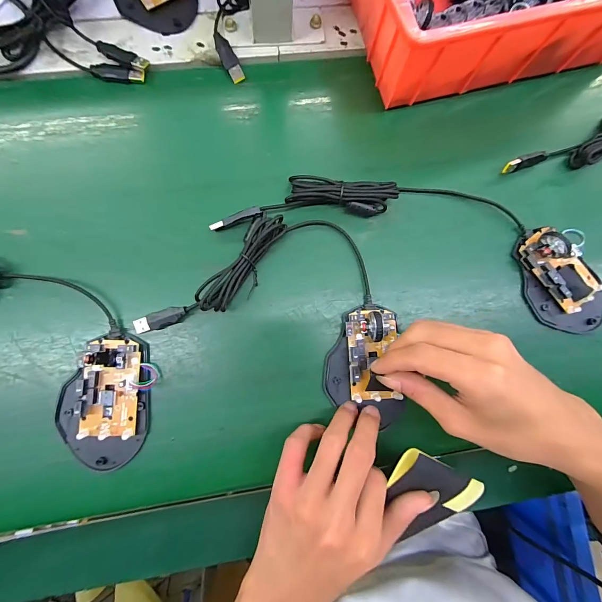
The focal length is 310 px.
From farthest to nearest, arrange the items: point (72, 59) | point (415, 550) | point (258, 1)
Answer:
point (415, 550), point (72, 59), point (258, 1)

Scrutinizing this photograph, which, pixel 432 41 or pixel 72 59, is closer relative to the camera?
pixel 432 41

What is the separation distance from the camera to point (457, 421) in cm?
22.0

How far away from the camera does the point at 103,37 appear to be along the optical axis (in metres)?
0.295

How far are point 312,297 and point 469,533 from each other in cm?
36.8

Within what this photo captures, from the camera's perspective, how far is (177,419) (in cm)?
27.6

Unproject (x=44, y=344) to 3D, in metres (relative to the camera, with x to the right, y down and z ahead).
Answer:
(-0.222, 0.037, 0.273)

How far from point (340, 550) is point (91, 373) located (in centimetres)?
23.1

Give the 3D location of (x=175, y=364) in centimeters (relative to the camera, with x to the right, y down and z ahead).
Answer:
(-11.1, 5.6, 27.9)

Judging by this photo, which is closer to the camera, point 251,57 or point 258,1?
point 258,1

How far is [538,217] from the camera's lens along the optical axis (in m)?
0.314

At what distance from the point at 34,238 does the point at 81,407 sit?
6.27 inches

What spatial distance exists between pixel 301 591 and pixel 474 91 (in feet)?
1.524

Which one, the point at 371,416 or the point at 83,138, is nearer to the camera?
the point at 371,416

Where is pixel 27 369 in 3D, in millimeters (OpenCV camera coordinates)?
(-235, 59, 271)

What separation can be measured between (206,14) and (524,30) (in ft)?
0.948

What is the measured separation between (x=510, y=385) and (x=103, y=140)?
1.263ft

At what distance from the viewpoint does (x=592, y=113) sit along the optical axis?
0.339 metres

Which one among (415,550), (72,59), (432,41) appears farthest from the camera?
(415,550)

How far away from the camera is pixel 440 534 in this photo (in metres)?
0.377

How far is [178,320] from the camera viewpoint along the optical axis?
27.5cm

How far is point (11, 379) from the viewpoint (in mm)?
270

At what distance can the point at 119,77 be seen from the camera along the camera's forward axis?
29.6 cm
